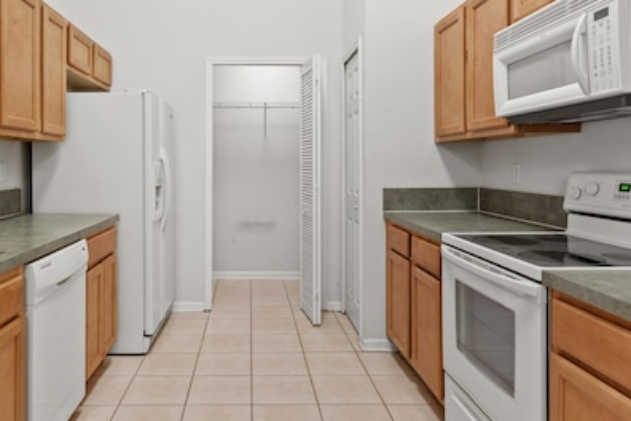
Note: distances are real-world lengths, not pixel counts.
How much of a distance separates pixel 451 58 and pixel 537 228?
110 centimetres

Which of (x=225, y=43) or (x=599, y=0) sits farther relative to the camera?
(x=225, y=43)

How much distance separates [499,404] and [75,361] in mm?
1795

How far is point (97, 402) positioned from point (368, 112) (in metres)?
2.34

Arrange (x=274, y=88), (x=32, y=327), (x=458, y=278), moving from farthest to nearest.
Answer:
(x=274, y=88) → (x=458, y=278) → (x=32, y=327)

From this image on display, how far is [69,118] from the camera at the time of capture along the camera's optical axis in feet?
10.0

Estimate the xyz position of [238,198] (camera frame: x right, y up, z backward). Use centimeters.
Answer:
(-83, 13, -539)

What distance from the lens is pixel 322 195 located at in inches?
172

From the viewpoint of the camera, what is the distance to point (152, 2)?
409 centimetres

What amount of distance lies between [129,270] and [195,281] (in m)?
1.11

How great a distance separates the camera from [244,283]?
5275 millimetres

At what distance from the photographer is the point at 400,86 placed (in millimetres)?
3434

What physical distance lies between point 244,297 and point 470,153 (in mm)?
2378

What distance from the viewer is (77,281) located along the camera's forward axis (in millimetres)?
2332

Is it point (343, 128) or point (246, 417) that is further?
point (343, 128)

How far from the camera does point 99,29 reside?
4.04 metres

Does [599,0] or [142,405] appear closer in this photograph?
[599,0]

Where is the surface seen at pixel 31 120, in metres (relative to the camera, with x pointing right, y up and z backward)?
(-1.46, 0.46, -2.47)

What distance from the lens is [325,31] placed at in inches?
169

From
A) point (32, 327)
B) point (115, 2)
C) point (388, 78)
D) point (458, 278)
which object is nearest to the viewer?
point (32, 327)

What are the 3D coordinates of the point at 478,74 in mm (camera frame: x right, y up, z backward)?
(843, 720, -2784)

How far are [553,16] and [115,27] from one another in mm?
3373

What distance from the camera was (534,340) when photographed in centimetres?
169
